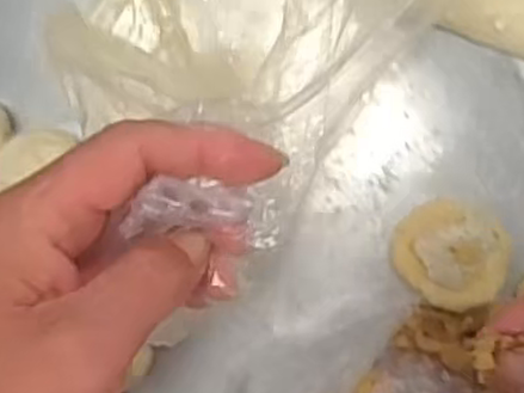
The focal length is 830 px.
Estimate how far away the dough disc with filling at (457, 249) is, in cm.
43.3
